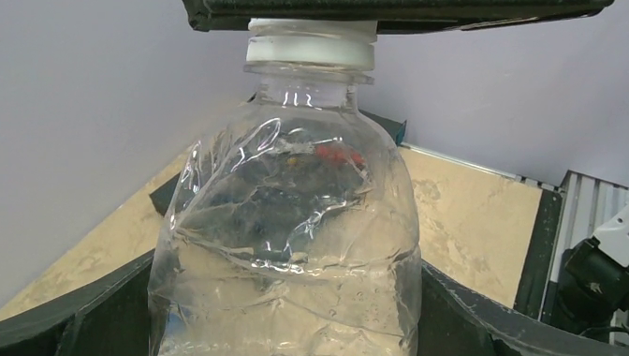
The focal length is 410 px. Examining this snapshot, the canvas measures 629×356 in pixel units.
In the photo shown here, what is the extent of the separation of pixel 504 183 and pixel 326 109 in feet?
2.555

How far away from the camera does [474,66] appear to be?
2.453 feet

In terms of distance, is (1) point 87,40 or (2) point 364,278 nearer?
(2) point 364,278

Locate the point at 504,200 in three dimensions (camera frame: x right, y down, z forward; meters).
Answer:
(0.351, 0.043, 0.748)

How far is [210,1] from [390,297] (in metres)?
0.076

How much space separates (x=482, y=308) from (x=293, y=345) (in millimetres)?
44

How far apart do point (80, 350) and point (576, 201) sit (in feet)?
2.746

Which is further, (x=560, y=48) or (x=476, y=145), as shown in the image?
(x=476, y=145)

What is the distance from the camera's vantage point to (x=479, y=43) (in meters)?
0.717

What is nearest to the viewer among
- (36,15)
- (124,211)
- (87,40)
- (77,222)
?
(36,15)

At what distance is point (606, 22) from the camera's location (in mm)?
608

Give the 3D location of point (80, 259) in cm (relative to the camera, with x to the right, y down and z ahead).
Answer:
(-40.9, 14.3, 68.7)

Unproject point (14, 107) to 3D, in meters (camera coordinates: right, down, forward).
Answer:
(-0.430, -0.101, 0.566)

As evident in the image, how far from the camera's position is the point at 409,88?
843 mm

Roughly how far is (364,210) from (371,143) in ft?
0.052

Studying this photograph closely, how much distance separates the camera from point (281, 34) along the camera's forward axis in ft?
0.286

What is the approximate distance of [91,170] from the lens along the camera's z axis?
0.705m

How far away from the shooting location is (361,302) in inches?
3.70

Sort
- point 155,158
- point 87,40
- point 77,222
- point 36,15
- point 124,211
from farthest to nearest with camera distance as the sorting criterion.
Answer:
point 155,158, point 124,211, point 77,222, point 87,40, point 36,15

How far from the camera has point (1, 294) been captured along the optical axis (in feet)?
2.047

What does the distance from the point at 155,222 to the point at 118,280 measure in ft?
2.254

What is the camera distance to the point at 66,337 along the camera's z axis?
0.077 metres

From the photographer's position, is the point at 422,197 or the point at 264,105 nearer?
the point at 264,105
